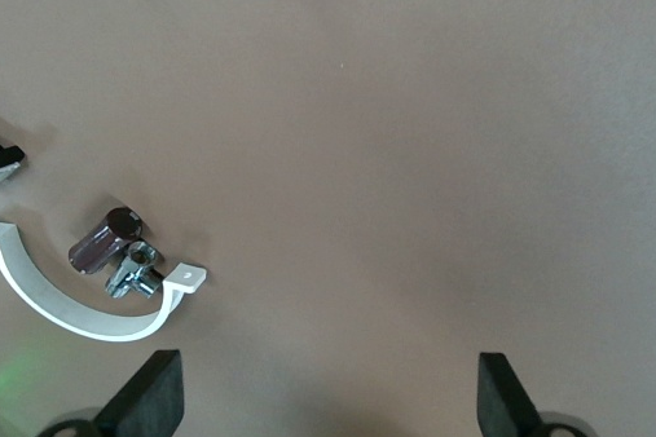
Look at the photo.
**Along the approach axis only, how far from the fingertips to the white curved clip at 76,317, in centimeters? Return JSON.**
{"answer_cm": 27.7}

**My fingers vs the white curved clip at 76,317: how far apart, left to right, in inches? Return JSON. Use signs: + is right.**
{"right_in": -9.7}

